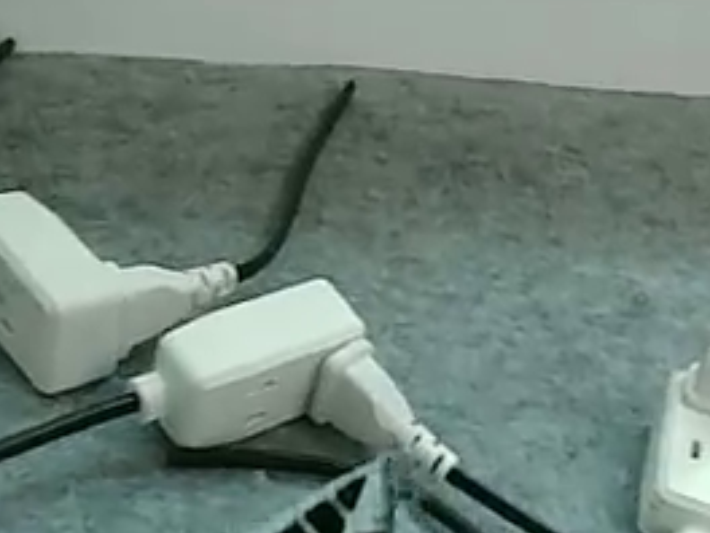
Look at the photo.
[request] How far is the joined plug located at column 262, row 367 from me, looking through this camera (centimetres)? A rough figure will do.
[reply] Around 28cm
[request] Let me know the depth of the angled socket located at column 47, row 289. Give it in centimetres. A rough figure will do.
[reply] Around 28cm
[request] Estimate the camera's range to the spot at pixel column 426, row 456. Give it in centimetres. A rough figure will do.
[reply] Around 28cm
[request] For this image, determine the depth of the spot at pixel column 469, row 103. Give it in centimetres. A rough figure will do.
[reply] Around 45cm
[request] Am I right that the spot at pixel column 313, row 1 is closer to the camera than the spot at pixel column 316, row 458, or not?
[reply] No
[request] What's the distance between the angled socket located at column 47, row 289 and the spot at pixel column 426, row 456 (centimetres)? A rough figure will do.
[reply] Around 9cm
[request] In this picture, how far from the camera is the spot at pixel column 654, row 170 (centimetres)? A rough figure will do.
[reply] Around 44cm
[request] Of the spot at pixel column 695, row 523 and the spot at pixel column 568, row 216, which one is farther from the camera?
[reply] The spot at pixel column 568, row 216
